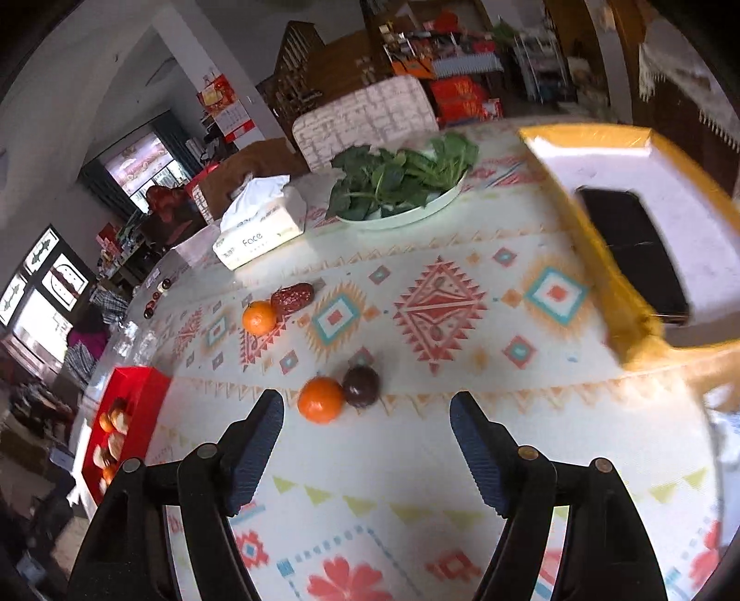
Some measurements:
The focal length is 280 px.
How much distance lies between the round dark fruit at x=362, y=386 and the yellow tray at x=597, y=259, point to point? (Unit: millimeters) 174 mm
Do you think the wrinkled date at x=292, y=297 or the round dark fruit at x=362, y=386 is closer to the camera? The round dark fruit
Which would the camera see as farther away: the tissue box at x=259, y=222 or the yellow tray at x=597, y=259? The tissue box
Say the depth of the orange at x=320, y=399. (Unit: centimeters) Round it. 17 cm
